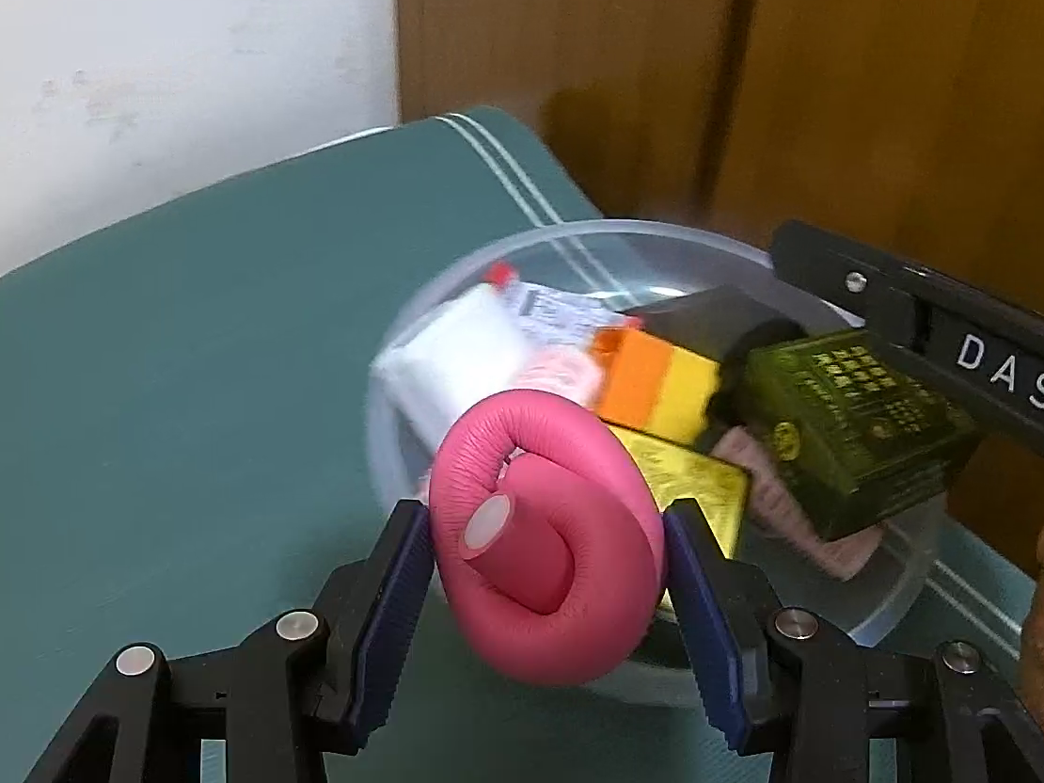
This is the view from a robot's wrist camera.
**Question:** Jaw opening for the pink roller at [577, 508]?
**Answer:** ~0.044 m

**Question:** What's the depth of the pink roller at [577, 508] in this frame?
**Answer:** ~0.103 m

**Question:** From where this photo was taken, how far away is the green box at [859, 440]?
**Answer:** ~0.161 m

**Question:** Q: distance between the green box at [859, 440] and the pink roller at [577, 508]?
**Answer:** ~0.108 m

